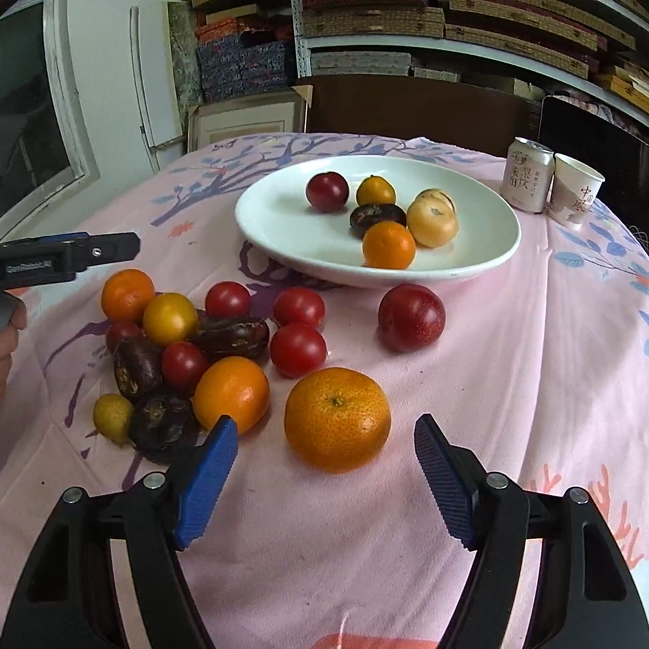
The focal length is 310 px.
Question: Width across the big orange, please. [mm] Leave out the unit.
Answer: 44

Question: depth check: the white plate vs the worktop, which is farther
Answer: white plate

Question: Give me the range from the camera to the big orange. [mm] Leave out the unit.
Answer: 115

